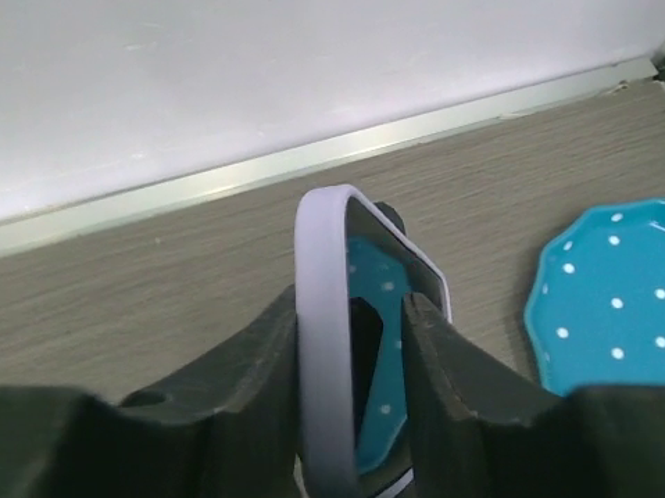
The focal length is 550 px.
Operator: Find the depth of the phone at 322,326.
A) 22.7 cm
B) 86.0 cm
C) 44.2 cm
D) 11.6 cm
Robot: D) 11.6 cm
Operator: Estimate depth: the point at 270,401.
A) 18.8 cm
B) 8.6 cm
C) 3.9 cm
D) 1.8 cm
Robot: B) 8.6 cm
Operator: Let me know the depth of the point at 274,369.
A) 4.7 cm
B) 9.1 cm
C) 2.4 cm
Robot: B) 9.1 cm
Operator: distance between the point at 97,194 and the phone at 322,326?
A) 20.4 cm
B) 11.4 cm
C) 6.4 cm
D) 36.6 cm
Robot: D) 36.6 cm
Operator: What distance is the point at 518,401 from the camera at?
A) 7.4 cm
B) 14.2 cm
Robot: A) 7.4 cm
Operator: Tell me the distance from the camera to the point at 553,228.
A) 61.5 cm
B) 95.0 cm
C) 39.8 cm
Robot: C) 39.8 cm
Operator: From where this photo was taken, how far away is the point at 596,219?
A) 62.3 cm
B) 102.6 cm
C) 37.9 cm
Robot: C) 37.9 cm
